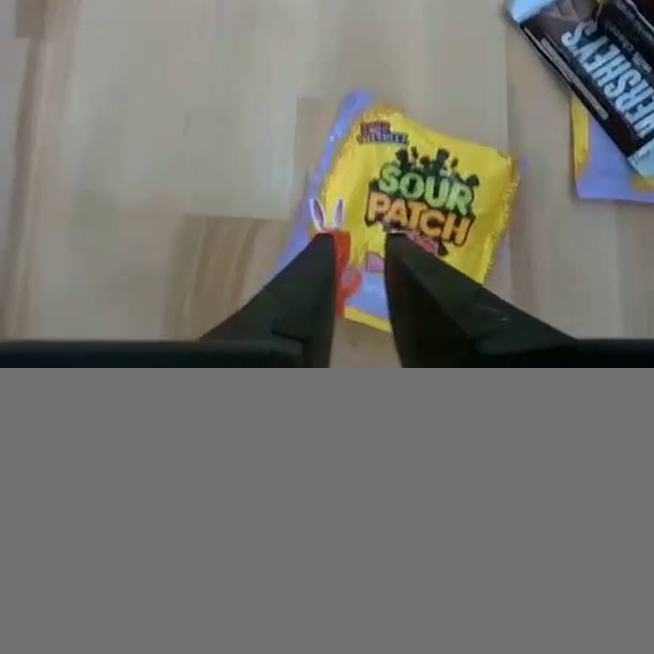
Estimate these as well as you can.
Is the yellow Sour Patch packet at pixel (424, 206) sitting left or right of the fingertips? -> right
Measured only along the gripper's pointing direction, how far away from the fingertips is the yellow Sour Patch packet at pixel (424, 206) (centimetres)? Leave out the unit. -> 4.9
